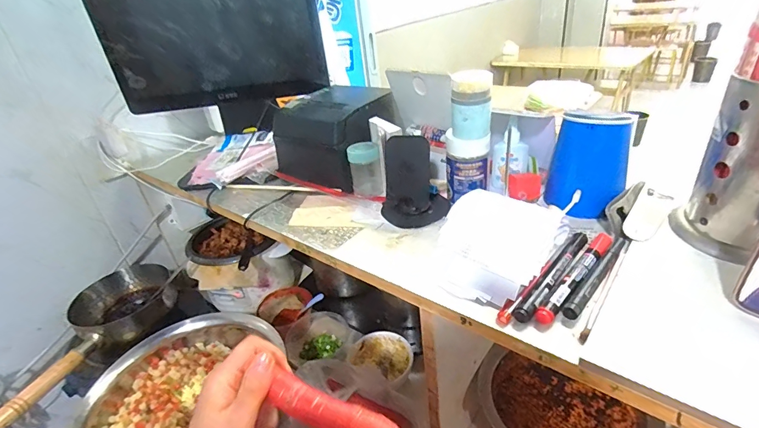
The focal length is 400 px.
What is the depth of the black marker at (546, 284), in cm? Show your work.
Opposite edges: (584, 233), (517, 321)
Physical size across the line of sight ≈ 10.9 cm
Apparent size = sqrt((584 - 517)^2 + (321 - 233)^2) = 111 px
Distance from the camera = focal length * physical size / apparent size = 400 * 10.9 / 111 = 39.3 cm
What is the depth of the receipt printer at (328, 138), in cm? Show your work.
Opposite edges: (273, 118), (400, 118)
Physical size across the line of sight ≈ 20.9 cm
Apparent size = 400 - 273 = 127 px
Distance from the camera = focal length * physical size / apparent size = 400 * 20.9 / 127 = 65.8 cm
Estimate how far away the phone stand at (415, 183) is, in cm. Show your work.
Opposite edges: (415, 135), (415, 228)
Physical size across the line of sight ≈ 11.9 cm
Apparent size = 228 - 135 = 93 px
Distance from the camera = focal length * physical size / apparent size = 400 * 11.9 / 93 = 51.2 cm
